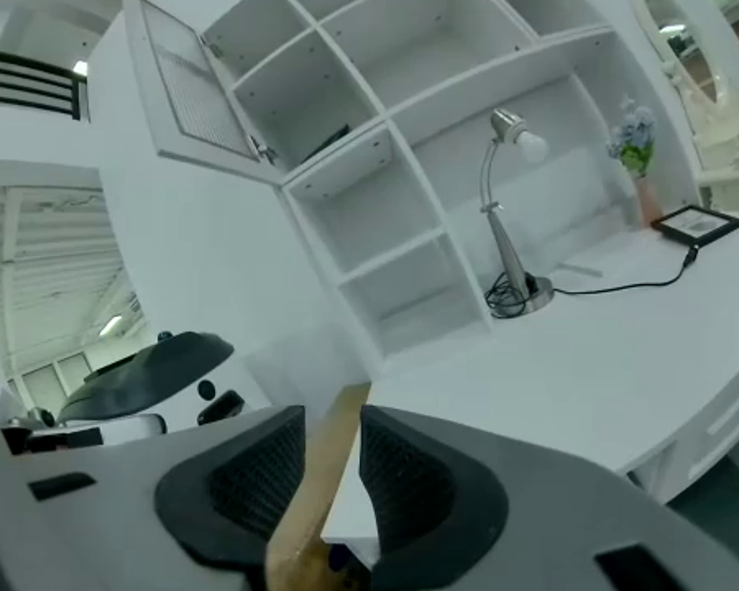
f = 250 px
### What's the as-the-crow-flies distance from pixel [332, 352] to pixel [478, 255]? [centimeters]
56.4

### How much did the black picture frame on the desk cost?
Can't tell from the photo.

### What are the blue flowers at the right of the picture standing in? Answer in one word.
Vase

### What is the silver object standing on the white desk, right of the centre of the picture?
It is a desk lamp with a bare white bulb.

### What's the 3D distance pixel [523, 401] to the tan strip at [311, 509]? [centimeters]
38.7

